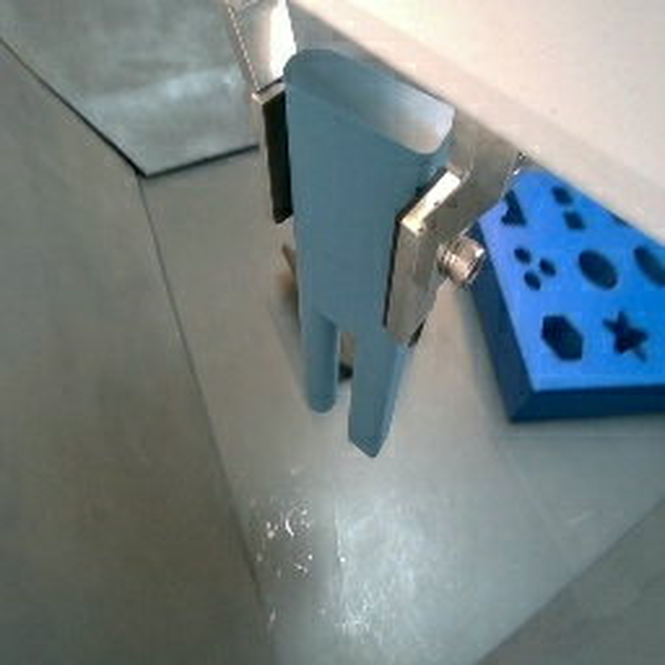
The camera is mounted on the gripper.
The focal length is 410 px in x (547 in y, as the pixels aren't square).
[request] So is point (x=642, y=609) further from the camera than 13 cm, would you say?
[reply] yes
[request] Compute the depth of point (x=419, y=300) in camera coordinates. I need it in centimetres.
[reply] 12.0 cm
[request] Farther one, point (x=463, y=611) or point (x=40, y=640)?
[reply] point (x=463, y=611)
